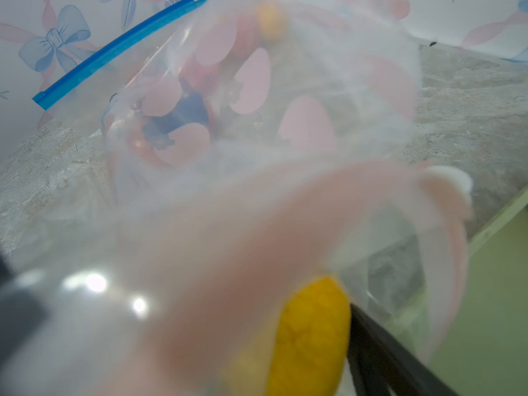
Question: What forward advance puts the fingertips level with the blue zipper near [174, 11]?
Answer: about 275 millimetres

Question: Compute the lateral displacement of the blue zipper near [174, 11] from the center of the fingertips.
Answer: left 76 millimetres

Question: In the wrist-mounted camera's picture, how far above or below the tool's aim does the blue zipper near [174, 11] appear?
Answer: up 128 millimetres

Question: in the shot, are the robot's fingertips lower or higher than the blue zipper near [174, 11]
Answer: lower

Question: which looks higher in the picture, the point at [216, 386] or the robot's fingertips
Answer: the robot's fingertips

